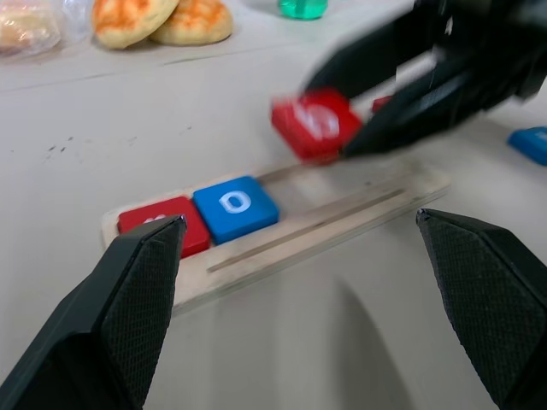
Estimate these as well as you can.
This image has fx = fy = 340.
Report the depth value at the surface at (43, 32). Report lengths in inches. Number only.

12.0

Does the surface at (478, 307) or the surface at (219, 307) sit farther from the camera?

surface at (219, 307)

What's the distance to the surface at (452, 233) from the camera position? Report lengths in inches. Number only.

3.4

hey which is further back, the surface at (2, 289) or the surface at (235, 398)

surface at (2, 289)

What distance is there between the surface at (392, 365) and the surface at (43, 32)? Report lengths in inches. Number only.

15.1

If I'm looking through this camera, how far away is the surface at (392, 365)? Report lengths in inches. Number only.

4.4

